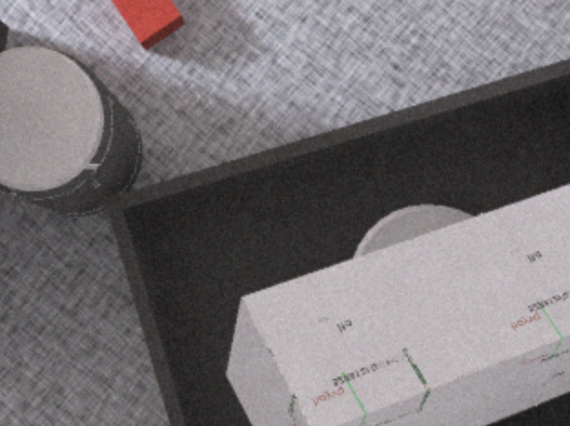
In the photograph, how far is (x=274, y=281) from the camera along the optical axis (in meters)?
0.796

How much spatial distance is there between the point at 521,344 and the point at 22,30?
35.2cm

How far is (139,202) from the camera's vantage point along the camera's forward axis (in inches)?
28.74

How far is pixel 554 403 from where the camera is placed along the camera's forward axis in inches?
30.93

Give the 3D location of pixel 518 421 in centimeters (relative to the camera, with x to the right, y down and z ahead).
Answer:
(13.0, 11.6, 78.6)

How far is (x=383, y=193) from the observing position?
2.620ft

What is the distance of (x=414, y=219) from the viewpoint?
771 mm

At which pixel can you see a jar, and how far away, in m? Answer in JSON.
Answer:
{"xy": [50, 131], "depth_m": 0.670}

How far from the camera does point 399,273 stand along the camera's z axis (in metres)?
0.661

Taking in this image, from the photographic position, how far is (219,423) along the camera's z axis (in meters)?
0.791

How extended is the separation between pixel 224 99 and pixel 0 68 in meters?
0.169

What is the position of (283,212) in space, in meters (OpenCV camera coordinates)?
(-0.001, 0.000, 0.799)

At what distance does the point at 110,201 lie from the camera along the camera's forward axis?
2.397 ft
